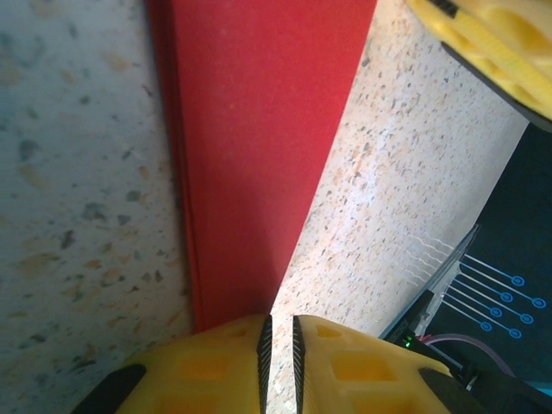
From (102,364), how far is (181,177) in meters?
0.039

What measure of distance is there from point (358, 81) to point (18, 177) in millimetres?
72

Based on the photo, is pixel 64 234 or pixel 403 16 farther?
pixel 403 16

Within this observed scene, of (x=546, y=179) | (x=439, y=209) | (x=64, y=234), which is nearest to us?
(x=64, y=234)

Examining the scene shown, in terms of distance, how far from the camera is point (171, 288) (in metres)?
0.066

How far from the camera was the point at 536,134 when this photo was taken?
0.474 meters

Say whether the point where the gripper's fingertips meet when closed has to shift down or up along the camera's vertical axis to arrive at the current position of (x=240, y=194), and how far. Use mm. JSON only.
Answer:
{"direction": "up", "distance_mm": 37}

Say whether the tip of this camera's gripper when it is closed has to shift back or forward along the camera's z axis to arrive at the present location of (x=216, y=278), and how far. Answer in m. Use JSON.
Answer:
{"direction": "back", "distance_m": 0.021}

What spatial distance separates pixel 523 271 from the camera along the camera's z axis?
53.6 centimetres

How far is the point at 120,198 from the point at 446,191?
0.224 m

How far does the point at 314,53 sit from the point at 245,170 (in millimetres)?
25

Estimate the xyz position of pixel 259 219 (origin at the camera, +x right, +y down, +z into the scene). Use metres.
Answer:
(-0.004, 0.003, 0.074)

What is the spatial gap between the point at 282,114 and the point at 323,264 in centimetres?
7.1

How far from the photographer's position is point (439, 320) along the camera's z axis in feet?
2.145

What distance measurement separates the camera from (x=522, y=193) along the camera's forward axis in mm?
507

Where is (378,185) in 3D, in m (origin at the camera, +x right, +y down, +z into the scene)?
(0.038, -0.008, 0.125)

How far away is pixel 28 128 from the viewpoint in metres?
0.037

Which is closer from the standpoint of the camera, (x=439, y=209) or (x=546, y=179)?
(x=439, y=209)

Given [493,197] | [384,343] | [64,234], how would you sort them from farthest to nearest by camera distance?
[493,197]
[384,343]
[64,234]

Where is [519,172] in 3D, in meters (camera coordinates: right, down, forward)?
(0.368, -0.051, 0.501)

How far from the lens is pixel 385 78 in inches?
3.63

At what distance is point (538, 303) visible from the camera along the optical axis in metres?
0.535

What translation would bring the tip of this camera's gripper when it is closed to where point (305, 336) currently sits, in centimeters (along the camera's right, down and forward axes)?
(0.5, -0.6, -1.9)

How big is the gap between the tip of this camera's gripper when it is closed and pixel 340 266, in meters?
0.050

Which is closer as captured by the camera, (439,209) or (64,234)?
(64,234)

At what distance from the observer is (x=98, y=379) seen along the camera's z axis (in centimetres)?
6.3

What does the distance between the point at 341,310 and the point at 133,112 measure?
0.485ft
